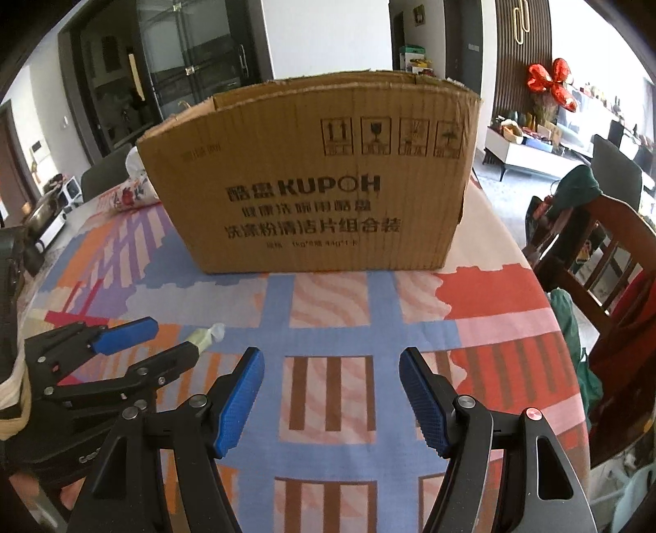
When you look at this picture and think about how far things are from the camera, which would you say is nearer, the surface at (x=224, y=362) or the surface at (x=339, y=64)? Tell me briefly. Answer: Should be the surface at (x=224, y=362).
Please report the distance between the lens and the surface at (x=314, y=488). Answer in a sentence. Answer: That's 0.115 m.
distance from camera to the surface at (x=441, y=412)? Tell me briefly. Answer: Around 0.070 m.
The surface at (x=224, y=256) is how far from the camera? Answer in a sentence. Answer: The surface at (x=224, y=256) sits about 0.210 m away.
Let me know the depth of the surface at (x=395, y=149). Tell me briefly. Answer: 0.127 m.
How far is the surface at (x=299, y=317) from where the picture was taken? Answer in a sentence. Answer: I'd estimate 0.196 m.
